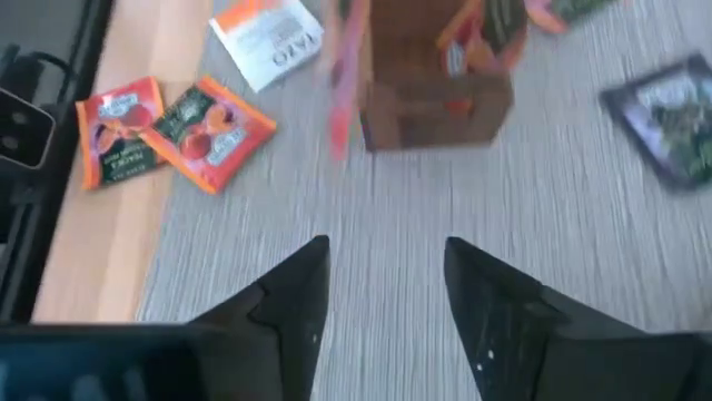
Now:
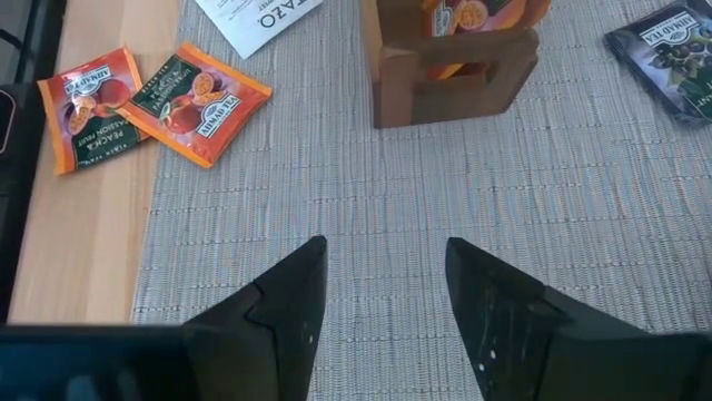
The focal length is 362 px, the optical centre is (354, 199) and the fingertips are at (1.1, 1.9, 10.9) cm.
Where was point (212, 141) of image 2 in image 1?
[219, 169]
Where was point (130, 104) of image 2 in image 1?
[151, 129]
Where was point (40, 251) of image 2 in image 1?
[64, 258]
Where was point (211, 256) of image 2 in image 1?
[209, 277]
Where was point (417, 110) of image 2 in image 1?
[405, 137]
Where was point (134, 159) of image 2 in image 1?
[150, 180]
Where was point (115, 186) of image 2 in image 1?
[132, 204]
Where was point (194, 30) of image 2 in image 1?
[214, 63]
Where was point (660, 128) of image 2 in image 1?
[646, 182]
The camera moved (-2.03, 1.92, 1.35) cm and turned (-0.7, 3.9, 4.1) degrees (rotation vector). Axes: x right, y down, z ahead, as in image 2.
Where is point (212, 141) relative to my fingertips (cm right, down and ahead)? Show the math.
In image 1: (219, 169)
Lens distortion: small
Corrected for the turn = (219, 169) rotated by (0.7, -3.9, -4.1) degrees = (188, 175)
Disparity in y = 175 - 141 = 34 px
Pixels from centre = 175 - 199 = -24 px
Depth = (focal length * move down - pixels from centre * move ahead) / disparity = (362 * 1.92 - (-24) * 1.35) / 34 = (695.04 - (-32.4)) / 34 = 727.44 / 34 = 21.4 cm
Right of the camera = (x - centre x) * depth / focal length = (212 - 354) * 21.4 / 362 = -8.4 cm
Down from the camera = (y - centre y) * depth / focal length = (141 - 199) * 21.4 / 362 = -3.4 cm
From the fingertips = (right, down, depth) - fingertips = (-8.4, -3.4, 21.4) - (1.1, 1.9, 10.9) = (-9.5, -5.3, 10.5) cm
Is that point where the fingertips would close? no
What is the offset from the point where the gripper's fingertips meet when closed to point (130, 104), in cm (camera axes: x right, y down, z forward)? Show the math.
In image 1: (151, 129)
Lens distortion: small
Corrected for the turn = (151, 129) rotated by (0.7, -3.9, -4.1) degrees = (112, 138)
Disparity in y = 138 - 104 = 34 px
Pixels from centre = 138 - 199 = -61 px
Depth = (focal length * move down - pixels from centre * move ahead) / disparity = (362 * 1.92 - (-61) * 1.35) / 34 = (695.04 - (-82.35)) / 34 = 777.39 / 34 = 22.9 cm
Right of the camera ~ -14.3 cm
Down from the camera ~ -6.1 cm
From the fingertips = (right, down, depth) - fingertips = (-14.3, -6.1, 22.9) - (1.1, 1.9, 10.9) = (-15.4, -8.0, 12.0) cm
Is that point where the fingertips would close? no
